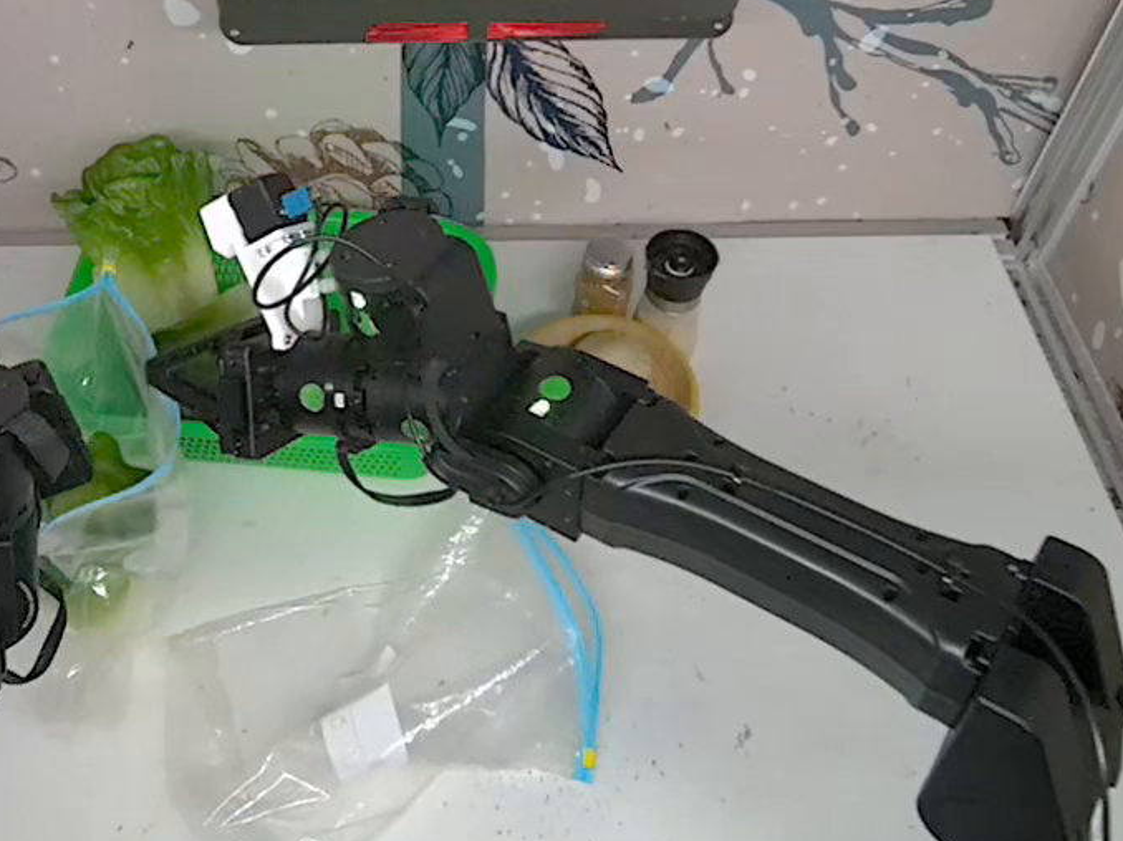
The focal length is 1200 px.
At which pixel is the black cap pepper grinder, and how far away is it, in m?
(683, 260), 1.054 m
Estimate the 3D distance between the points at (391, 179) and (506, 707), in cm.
56.5
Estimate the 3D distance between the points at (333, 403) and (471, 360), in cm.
8.9
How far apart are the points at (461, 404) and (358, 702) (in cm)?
34.1
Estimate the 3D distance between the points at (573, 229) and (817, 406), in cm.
31.6
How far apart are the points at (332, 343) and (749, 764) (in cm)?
49.1
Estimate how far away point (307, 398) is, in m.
0.64
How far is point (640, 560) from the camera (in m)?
0.56
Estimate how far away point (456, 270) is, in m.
0.56
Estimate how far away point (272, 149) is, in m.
1.22
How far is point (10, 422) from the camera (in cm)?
48.5
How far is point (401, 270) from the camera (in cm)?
56.2
